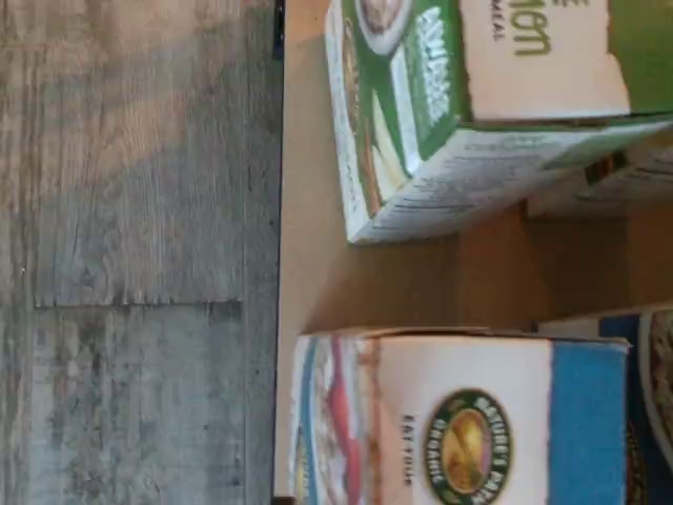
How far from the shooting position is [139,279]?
1.368ft

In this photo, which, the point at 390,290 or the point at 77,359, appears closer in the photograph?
the point at 390,290

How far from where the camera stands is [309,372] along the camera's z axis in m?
0.241

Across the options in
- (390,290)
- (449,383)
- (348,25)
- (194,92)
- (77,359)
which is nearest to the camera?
(449,383)

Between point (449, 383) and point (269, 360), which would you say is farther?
point (269, 360)

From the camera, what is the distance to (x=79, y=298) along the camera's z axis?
0.412 meters

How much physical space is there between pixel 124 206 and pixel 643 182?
0.311m

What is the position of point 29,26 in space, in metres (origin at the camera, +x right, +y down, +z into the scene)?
(-0.215, -0.161, 0.434)

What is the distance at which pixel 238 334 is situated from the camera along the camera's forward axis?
0.418 metres

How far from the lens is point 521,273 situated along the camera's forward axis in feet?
1.190

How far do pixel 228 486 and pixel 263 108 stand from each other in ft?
0.826

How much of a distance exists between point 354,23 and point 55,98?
26.3 cm

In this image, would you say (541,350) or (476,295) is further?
(476,295)

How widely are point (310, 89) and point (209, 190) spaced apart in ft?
0.363

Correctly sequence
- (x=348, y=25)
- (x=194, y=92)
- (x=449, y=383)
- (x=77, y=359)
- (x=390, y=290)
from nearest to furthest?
(x=449, y=383) → (x=348, y=25) → (x=390, y=290) → (x=77, y=359) → (x=194, y=92)

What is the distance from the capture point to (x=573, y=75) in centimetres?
15.9

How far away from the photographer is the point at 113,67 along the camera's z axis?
0.435 m

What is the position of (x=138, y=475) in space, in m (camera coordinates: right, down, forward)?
(-0.130, 0.133, 0.401)

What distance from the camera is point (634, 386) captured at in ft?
0.831

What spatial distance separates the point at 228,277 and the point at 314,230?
9.6 cm

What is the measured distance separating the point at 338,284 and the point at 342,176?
6.0 cm

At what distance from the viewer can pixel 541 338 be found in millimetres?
153

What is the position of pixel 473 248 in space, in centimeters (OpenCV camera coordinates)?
(7.3, -0.9, 36.1)
